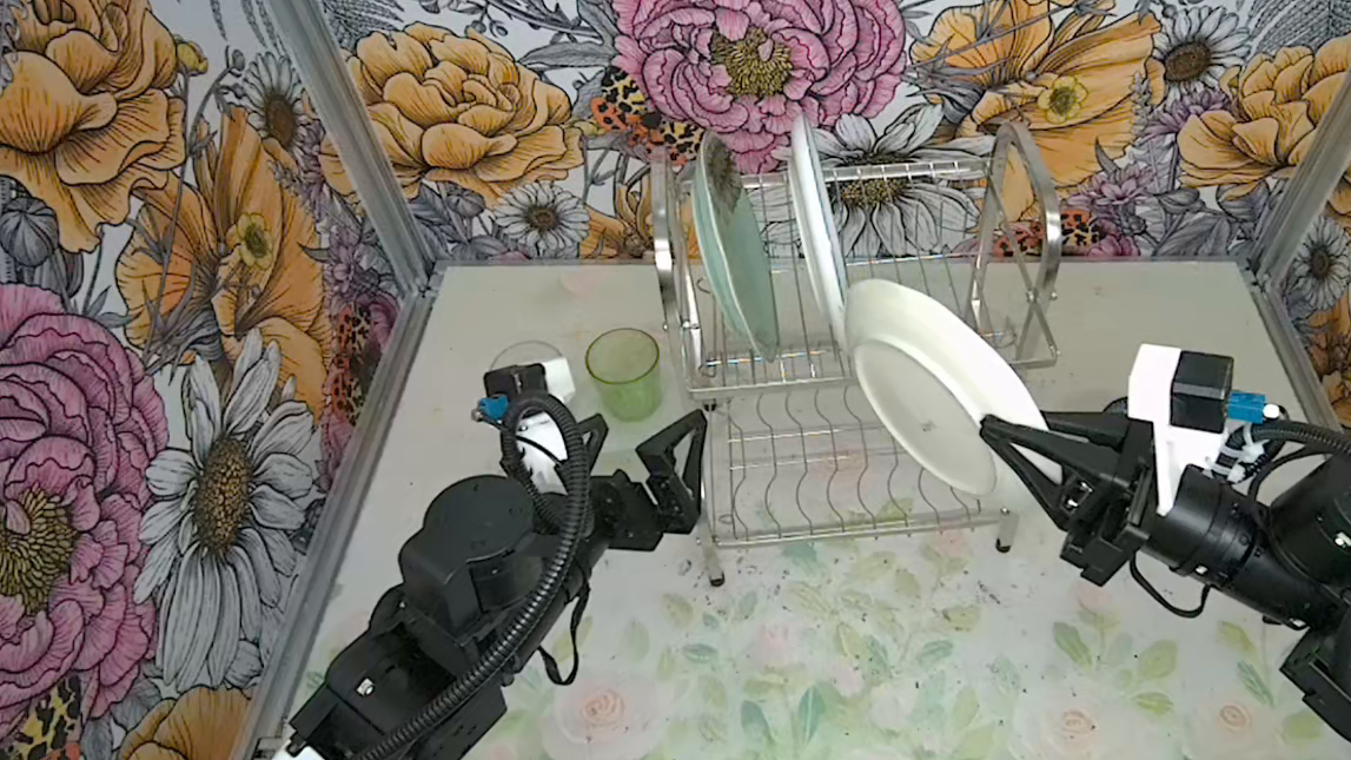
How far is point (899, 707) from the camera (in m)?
0.86
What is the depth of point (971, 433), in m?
0.54
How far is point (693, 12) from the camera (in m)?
1.00
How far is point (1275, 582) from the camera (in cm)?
48.7
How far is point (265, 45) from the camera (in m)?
0.94
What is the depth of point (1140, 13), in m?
1.00
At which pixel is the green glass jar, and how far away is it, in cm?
(624, 363), 105.6 cm
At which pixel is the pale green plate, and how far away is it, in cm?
(732, 245), 84.6 cm
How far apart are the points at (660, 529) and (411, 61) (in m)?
0.72
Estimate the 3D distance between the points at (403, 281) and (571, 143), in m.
0.34
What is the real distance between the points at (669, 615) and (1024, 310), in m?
0.47
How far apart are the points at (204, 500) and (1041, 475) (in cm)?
76.9
